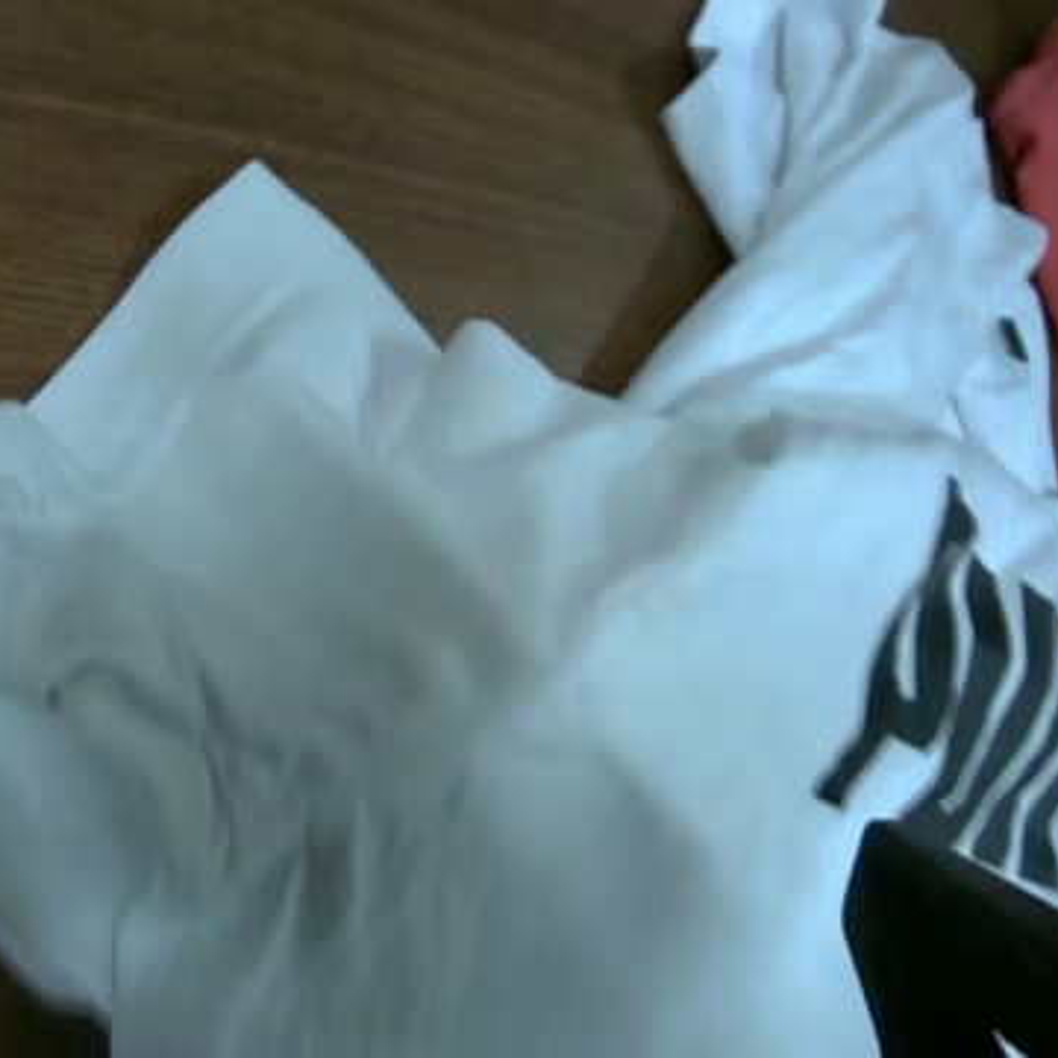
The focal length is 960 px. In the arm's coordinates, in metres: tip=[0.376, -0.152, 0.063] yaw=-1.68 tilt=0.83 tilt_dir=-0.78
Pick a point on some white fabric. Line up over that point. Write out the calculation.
White fabric: pixel (330, 645)
Spot straight below the gripper: (139, 797)
Error right in the image ≈ 0.033 m
Error up in the image ≈ 0.025 m
Image right, in the arm's axes = (cos(yaw), sin(yaw)) = (cos(-1.68), sin(-1.68)) = (-0.109, -0.994)
Image up, in the arm's axes = (-sin(yaw), cos(yaw)) = (0.994, -0.109)
Move = error right × image right + error up × image up = 0.033 × (-0.109, -0.994) + 0.025 × (0.994, -0.109) = (0.021, -0.036) m
Target = tip + move = (0.376, -0.152) + (0.021, -0.036) = (0.397, -0.188) m
Distance to move = √(0.021² + (-0.036)²) = 0.042 m
Lined up already (within 0.02 m)? 0.042 ≥ 0.02, so no
